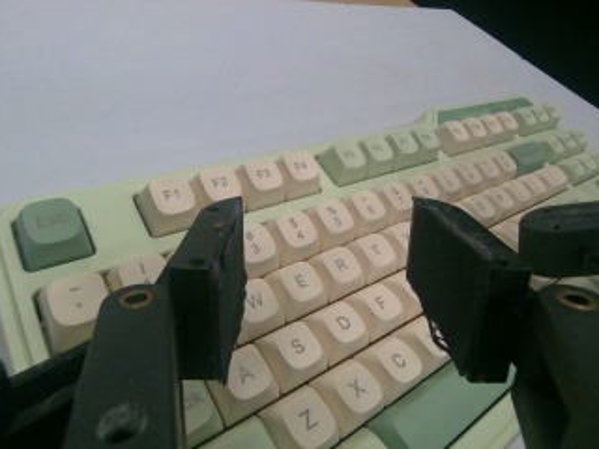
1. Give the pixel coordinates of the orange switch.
I can't tell, because I don't see any orange switch.
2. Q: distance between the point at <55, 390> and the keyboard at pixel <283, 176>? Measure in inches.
The distance of the point at <55, 390> from the keyboard at pixel <283, 176> is about 4.7 inches.
